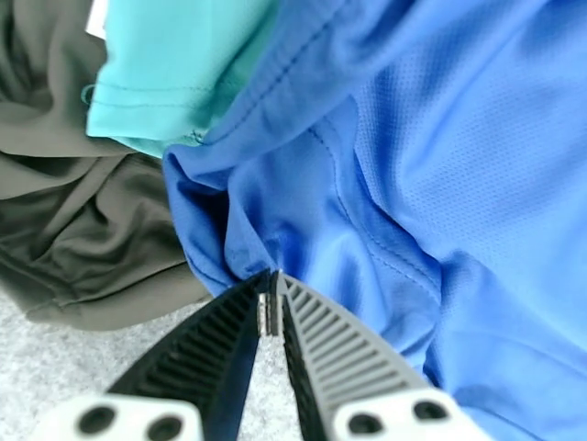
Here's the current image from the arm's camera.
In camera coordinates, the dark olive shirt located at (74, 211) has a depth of 6.7 in.
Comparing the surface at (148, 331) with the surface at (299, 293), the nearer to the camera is the surface at (299, 293).
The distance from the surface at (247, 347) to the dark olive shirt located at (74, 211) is 4.1 in.
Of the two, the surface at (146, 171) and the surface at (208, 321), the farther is the surface at (146, 171).
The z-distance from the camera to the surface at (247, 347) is 4.2 in.
